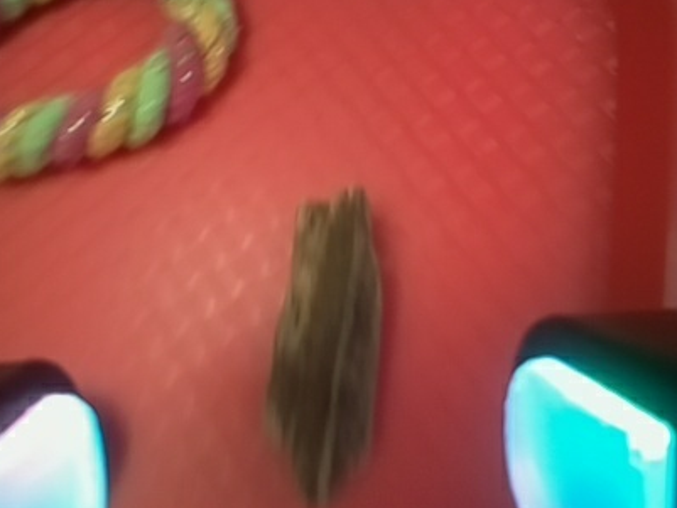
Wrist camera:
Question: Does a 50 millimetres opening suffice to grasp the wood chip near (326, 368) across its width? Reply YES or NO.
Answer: YES

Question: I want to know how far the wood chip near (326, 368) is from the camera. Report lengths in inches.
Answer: roughly 4.8 inches

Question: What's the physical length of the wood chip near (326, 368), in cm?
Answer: roughly 7.2 centimetres

